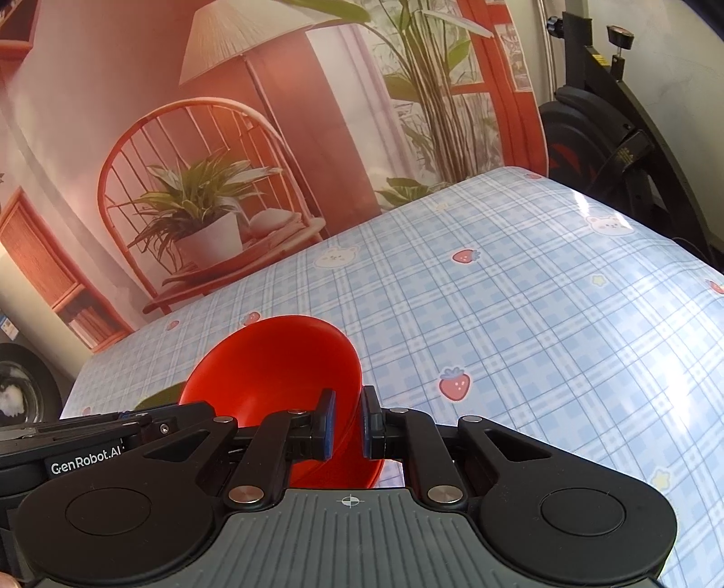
The camera depth at the spot at (216, 241) is 25 inches.
Between the blue plaid bear-and-strawberry cloth located at (520, 317) and the spot at (465, 149), the one closer to the camera is the blue plaid bear-and-strawberry cloth located at (520, 317).
Depth comparison of the spot at (98, 357) and the spot at (357, 331): the farther is the spot at (98, 357).
